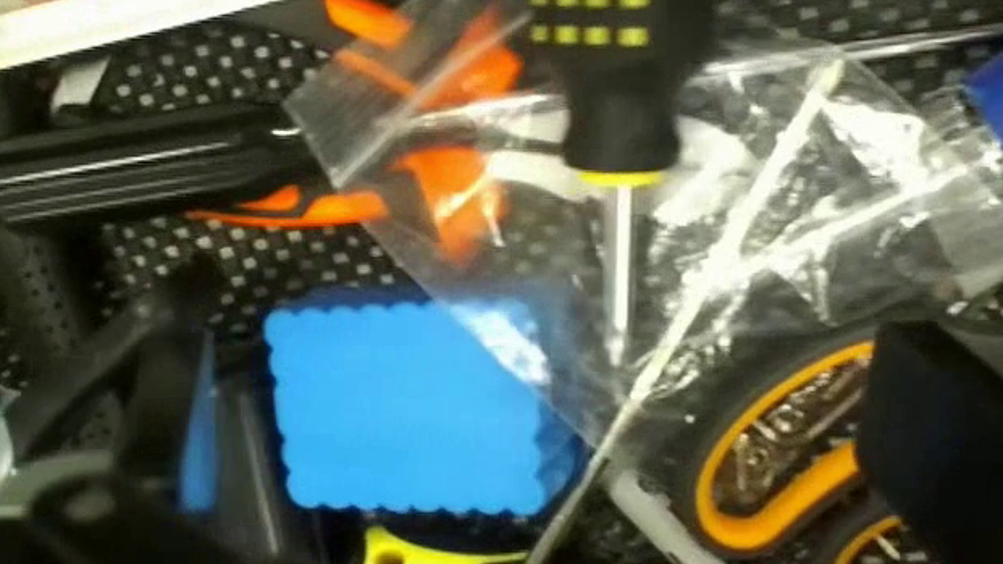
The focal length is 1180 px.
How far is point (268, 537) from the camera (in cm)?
27.1
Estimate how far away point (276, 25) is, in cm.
25.6
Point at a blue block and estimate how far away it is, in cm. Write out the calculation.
Pixel: (420, 404)
Opposite edges: (270, 397), (551, 408)
Span in the image = √((551 - 270)² + (408 - 397)²) = 281 px
True span ≈ 6.1 cm
Distance from the camera = focal length × true span / span in the image = 1180 × 6.1 / 281 = 25.6 cm
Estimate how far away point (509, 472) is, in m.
0.24
